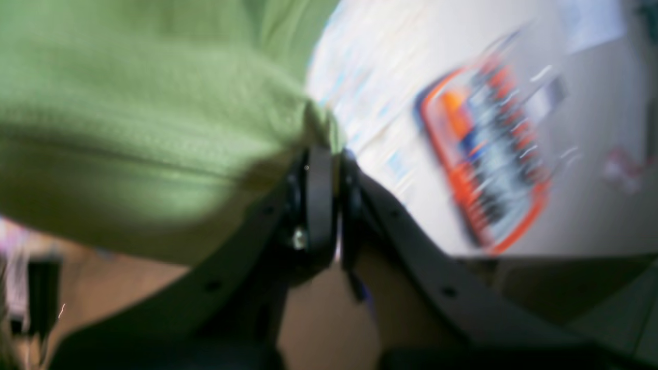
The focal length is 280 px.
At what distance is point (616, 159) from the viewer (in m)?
0.505

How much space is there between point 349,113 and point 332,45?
58 millimetres

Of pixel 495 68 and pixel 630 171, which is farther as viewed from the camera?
pixel 630 171

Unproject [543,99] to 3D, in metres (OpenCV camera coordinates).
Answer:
(0.294, -0.118, 0.387)

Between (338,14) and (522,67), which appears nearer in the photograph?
(338,14)

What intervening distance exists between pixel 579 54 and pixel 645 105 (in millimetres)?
281

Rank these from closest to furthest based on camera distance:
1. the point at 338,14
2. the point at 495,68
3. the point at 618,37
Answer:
the point at 338,14
the point at 495,68
the point at 618,37

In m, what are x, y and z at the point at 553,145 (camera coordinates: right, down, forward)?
(0.322, -0.057, 0.406)

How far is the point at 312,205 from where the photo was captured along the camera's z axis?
9.3 cm

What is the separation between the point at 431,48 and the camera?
0.954ft

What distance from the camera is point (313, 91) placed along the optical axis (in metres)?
0.236

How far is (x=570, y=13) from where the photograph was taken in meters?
0.408

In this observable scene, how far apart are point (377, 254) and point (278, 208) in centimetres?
3.1

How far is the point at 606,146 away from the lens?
1.586 feet

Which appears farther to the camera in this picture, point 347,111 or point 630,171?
point 630,171

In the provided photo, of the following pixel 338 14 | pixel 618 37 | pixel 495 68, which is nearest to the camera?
pixel 338 14

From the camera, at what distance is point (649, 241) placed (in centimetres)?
61.2

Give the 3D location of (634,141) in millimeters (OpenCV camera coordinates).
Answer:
(587, -84, 536)

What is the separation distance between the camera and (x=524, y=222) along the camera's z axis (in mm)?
383

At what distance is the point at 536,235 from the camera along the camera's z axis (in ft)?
1.330

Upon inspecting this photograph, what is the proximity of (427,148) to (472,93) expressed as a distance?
8.6 centimetres

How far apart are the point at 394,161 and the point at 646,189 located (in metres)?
0.674

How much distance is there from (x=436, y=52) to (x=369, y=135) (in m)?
0.123
